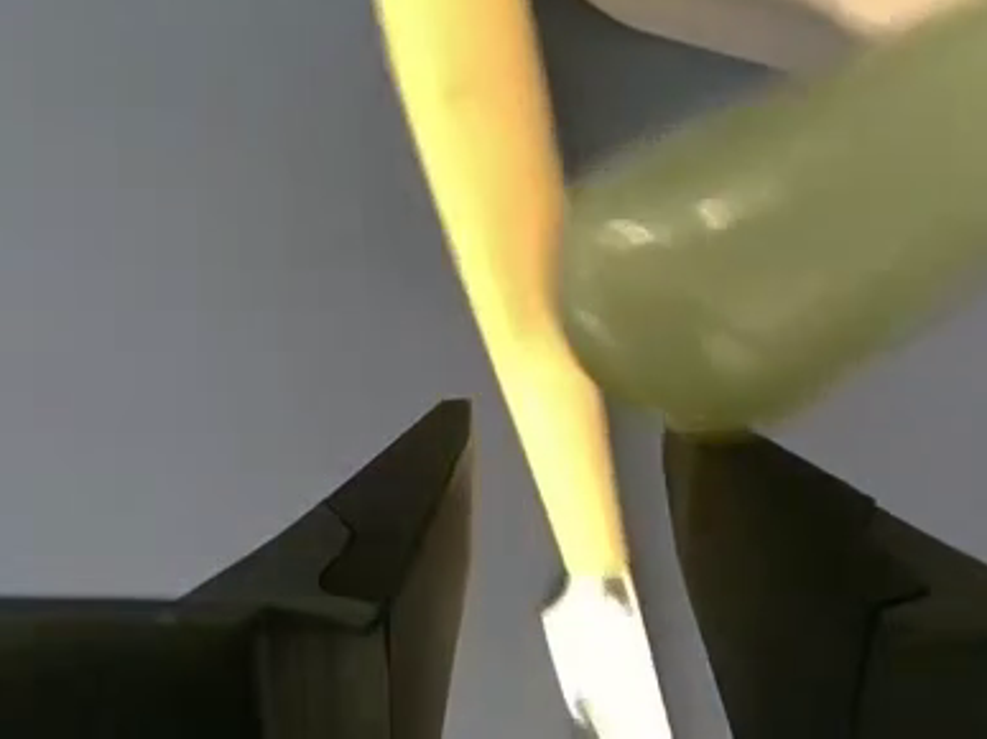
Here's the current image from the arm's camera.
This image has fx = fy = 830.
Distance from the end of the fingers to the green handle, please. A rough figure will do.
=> 0.04 meters.
